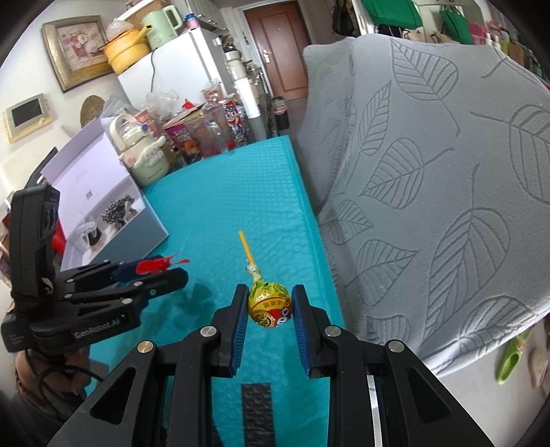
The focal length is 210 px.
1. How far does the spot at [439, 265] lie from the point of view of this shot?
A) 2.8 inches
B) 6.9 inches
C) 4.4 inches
B) 6.9 inches
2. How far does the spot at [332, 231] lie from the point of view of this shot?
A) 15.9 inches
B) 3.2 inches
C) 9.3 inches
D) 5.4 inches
A) 15.9 inches
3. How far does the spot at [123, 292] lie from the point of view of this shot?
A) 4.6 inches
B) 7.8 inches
A) 4.6 inches
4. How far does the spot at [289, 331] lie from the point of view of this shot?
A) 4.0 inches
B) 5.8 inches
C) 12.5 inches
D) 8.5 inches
B) 5.8 inches
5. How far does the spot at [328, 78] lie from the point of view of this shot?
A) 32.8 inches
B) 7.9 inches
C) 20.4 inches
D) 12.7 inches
C) 20.4 inches
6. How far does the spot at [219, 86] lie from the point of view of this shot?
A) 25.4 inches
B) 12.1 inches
A) 25.4 inches
